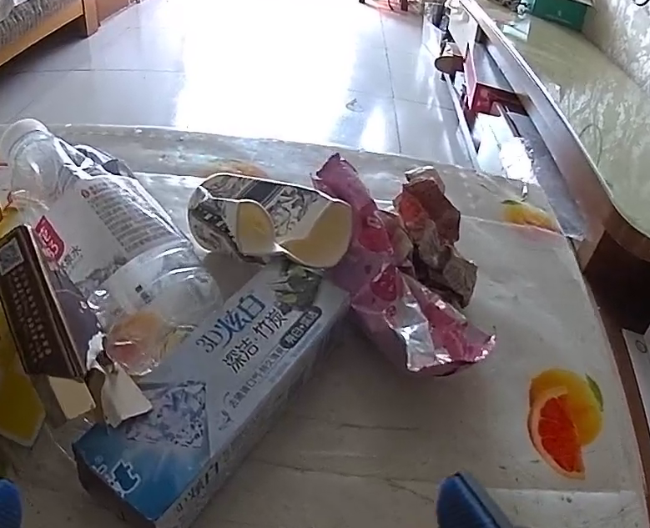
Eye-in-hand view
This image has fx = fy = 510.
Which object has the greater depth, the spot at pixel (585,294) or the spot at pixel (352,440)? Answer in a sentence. Of the spot at pixel (585,294) and the spot at pixel (352,440), the more remote from the camera is the spot at pixel (585,294).
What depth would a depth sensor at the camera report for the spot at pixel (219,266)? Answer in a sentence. The camera is separated from the spot at pixel (219,266) by 254mm.
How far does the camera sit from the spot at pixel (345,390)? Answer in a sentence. The distance between the lens and the spot at pixel (345,390) is 249mm.
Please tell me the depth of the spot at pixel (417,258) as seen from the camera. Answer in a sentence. The spot at pixel (417,258) appears at a camera distance of 287mm.
